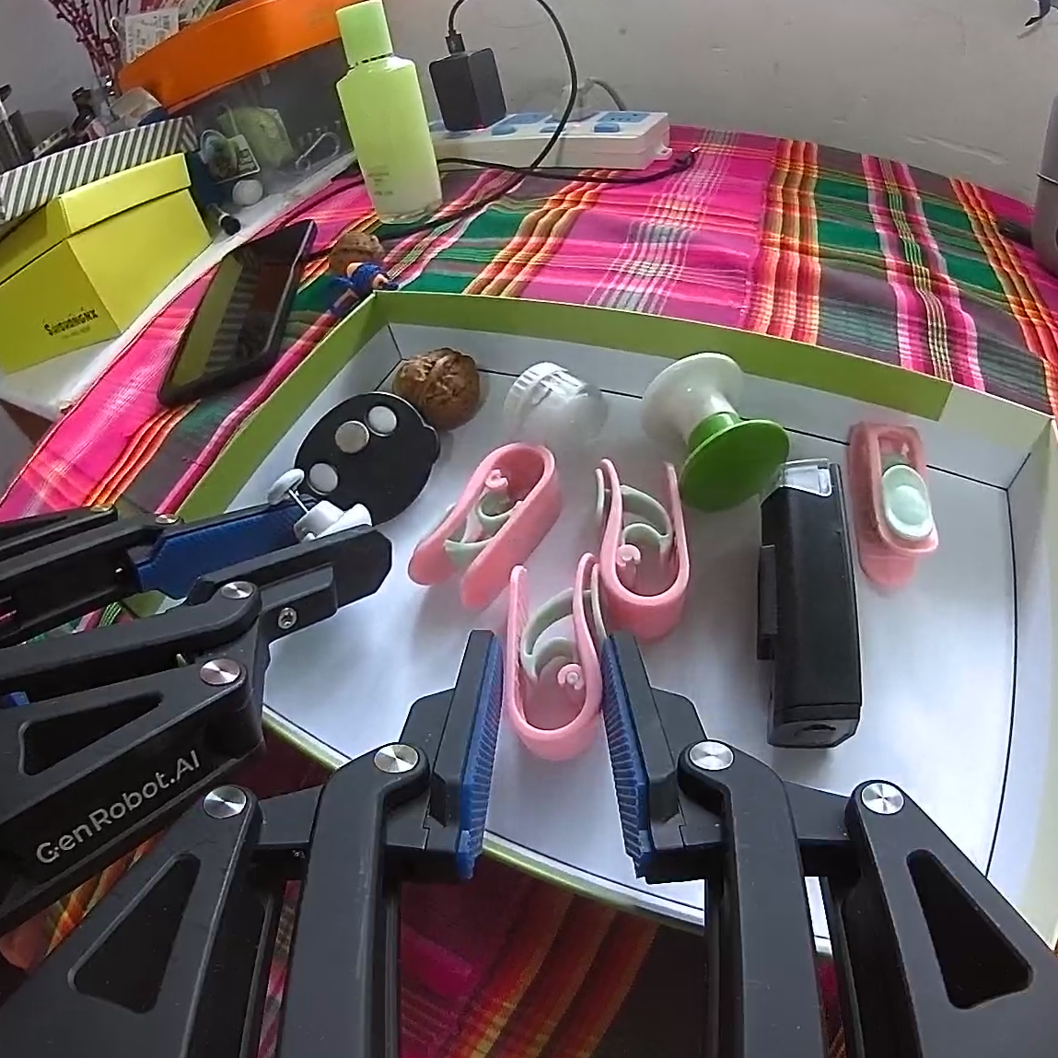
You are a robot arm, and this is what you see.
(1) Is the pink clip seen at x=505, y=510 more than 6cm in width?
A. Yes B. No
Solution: B. No
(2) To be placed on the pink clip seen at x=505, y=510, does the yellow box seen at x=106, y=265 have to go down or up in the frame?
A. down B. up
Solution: A. down
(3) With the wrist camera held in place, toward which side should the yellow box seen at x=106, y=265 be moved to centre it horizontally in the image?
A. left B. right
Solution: B. right
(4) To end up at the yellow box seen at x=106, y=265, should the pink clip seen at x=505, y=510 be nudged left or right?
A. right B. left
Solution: B. left
